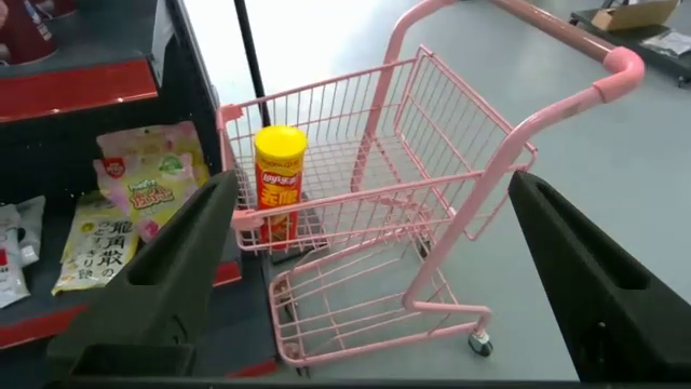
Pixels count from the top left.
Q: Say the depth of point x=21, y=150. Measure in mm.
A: roughly 701 mm
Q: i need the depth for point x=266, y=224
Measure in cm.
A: roughly 53.5 cm
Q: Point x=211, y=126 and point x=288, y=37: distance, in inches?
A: roughly 80.9 in
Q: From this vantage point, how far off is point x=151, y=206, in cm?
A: roughly 64.2 cm
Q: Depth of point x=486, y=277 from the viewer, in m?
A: roughly 1.273 m
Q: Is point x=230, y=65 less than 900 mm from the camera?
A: no
